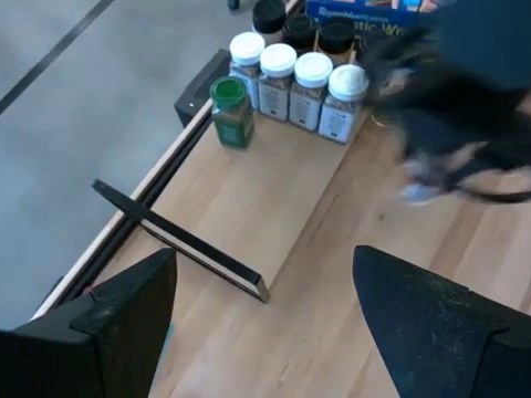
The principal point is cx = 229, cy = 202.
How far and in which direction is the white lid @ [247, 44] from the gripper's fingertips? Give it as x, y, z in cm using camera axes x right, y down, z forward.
(1.3, -21.8, 34.3)

